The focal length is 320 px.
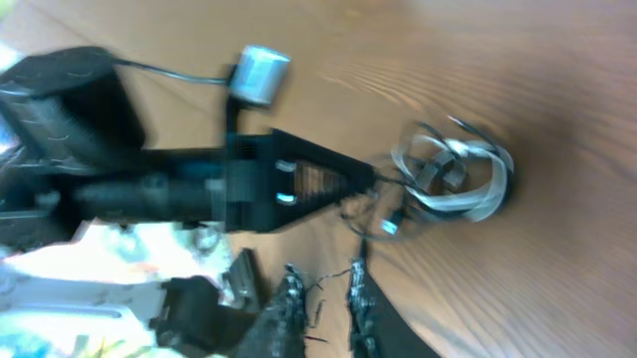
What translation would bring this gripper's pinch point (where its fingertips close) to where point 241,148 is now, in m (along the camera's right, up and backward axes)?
(-0.046, 0.053, -0.105)

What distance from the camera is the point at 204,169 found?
22.0 cm

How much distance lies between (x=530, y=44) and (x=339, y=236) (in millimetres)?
345

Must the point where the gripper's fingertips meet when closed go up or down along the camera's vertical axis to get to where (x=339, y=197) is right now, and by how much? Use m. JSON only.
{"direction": "up", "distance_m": 0.022}

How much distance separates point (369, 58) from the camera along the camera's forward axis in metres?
0.683

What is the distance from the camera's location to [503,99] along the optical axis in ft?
1.234

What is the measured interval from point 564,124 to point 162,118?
836 mm

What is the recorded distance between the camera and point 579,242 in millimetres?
255

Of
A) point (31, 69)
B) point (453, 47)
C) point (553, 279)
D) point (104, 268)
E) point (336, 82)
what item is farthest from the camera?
point (104, 268)

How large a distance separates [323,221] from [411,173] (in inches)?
6.66

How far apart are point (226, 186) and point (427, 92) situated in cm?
38.8

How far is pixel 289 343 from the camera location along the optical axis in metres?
0.063

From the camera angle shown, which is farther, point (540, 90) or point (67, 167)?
point (540, 90)

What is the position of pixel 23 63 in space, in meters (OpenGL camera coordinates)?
(-0.170, 0.066, -0.186)

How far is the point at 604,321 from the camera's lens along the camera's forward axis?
223mm

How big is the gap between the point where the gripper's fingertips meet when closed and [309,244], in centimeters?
43.6

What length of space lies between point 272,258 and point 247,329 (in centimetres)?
15.1

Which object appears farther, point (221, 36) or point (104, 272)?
point (104, 272)

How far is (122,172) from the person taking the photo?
0.218 meters

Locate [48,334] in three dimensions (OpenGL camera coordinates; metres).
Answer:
(-0.295, -0.174, -0.353)

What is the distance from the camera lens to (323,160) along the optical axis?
20.8 cm

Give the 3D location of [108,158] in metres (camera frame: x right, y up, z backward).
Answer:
(-0.124, 0.011, -0.193)

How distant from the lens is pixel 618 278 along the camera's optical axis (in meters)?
0.229

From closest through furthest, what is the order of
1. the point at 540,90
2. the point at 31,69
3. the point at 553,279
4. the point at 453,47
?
the point at 31,69 → the point at 553,279 → the point at 540,90 → the point at 453,47

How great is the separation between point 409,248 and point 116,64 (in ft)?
1.079

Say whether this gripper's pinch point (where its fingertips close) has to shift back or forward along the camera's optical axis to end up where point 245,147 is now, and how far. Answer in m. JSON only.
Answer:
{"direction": "forward", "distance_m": 0.106}

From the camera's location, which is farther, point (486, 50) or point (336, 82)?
point (336, 82)
